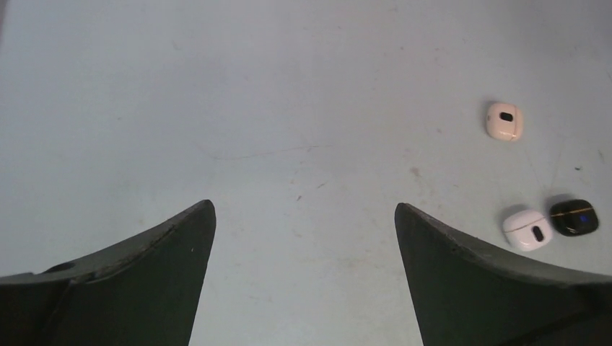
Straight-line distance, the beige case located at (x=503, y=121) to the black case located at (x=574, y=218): 14.4 cm.
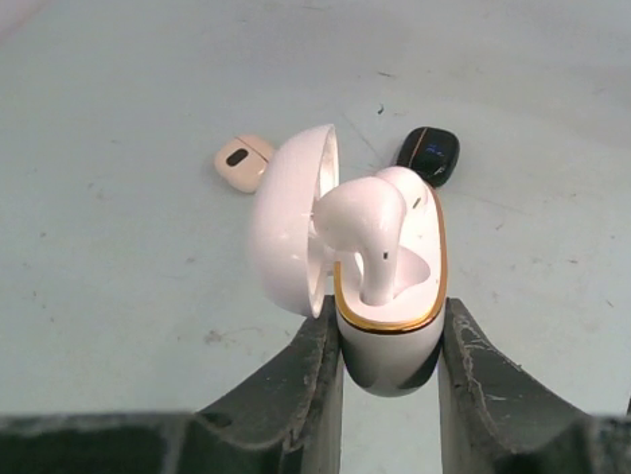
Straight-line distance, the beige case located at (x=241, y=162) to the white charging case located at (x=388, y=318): 37.7 cm.
